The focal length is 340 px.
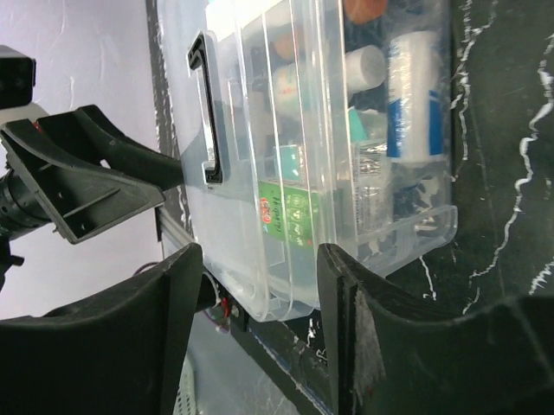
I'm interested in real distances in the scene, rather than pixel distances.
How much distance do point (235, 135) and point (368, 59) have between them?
13.6cm

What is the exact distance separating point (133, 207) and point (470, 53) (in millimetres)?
251

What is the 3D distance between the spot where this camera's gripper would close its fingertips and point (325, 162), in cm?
4.9

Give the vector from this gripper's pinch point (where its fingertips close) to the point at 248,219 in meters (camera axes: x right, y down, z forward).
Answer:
(-0.011, -0.011, 0.066)

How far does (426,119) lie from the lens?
213mm

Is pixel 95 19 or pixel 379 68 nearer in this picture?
pixel 379 68

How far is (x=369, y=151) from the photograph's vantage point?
0.845 feet

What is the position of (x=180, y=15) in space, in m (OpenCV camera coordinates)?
(-0.069, -0.140, 0.241)

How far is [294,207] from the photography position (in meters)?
0.18

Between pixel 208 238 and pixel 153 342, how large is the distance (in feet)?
0.61

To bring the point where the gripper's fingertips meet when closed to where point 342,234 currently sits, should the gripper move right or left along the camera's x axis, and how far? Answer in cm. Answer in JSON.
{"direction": "right", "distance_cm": 3.8}

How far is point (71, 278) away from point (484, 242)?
2.648 ft

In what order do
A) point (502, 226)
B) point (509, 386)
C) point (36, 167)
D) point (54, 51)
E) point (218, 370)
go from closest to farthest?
point (509, 386) → point (502, 226) → point (36, 167) → point (54, 51) → point (218, 370)

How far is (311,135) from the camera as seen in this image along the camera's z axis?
0.515ft

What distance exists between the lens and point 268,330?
19.50 inches

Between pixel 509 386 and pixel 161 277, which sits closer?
pixel 509 386

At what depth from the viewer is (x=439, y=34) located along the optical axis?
0.717 feet

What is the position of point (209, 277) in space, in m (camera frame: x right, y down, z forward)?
(-0.117, 0.113, 0.582)

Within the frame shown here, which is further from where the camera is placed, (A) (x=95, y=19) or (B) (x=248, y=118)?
(A) (x=95, y=19)

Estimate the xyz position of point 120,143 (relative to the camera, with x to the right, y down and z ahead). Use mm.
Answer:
(-140, -60, 302)

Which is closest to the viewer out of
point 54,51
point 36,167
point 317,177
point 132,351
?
point 132,351

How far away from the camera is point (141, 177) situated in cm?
30.9

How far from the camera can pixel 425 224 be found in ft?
0.76

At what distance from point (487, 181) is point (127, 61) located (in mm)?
676

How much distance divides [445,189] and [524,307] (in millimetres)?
227

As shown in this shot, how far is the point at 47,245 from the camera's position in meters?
0.70

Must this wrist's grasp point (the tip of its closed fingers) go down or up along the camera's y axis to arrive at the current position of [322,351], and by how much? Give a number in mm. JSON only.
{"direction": "down", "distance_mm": 149}
